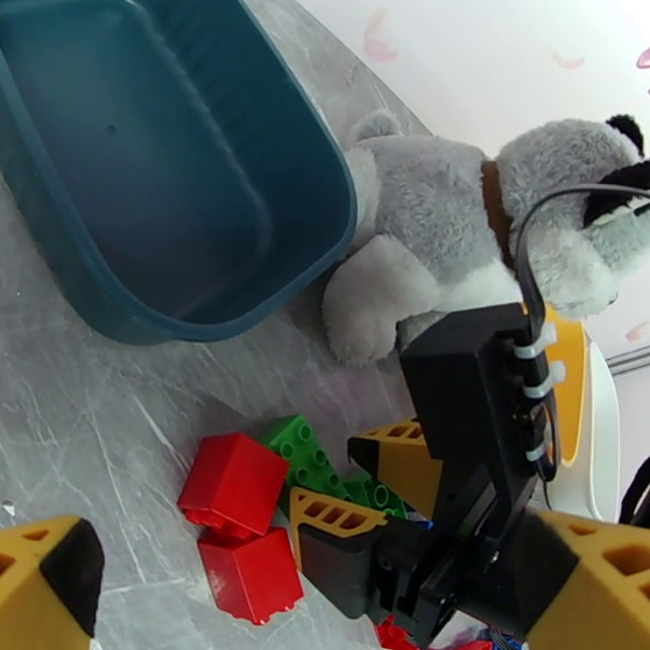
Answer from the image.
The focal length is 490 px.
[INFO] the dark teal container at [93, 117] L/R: Left.
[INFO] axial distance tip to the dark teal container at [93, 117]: 0.19 meters.
